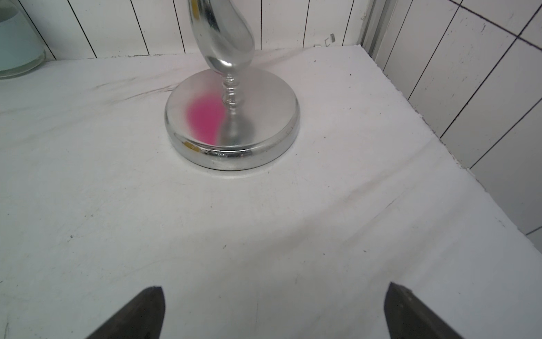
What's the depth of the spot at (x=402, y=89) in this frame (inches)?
15.2 in
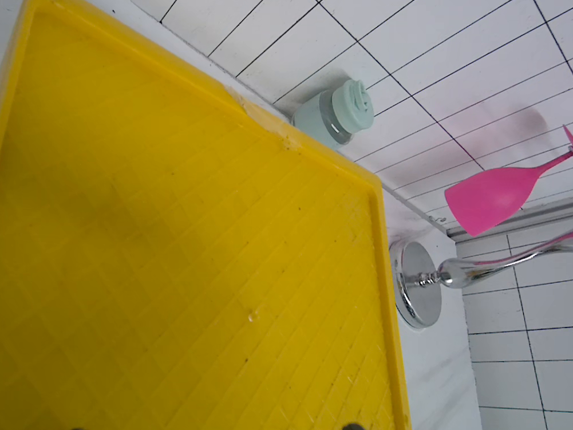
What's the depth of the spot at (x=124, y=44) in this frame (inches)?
5.1 in
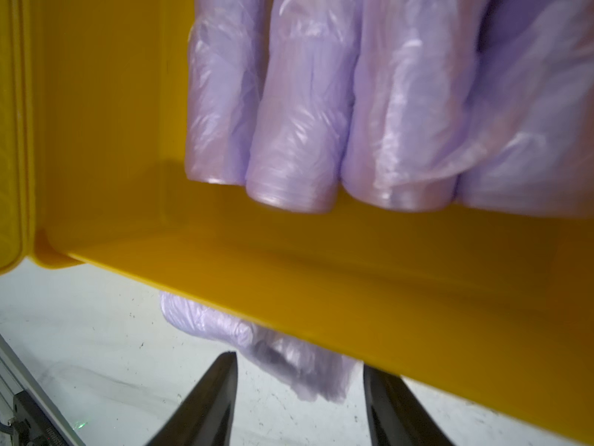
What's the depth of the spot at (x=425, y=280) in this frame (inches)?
4.0 in
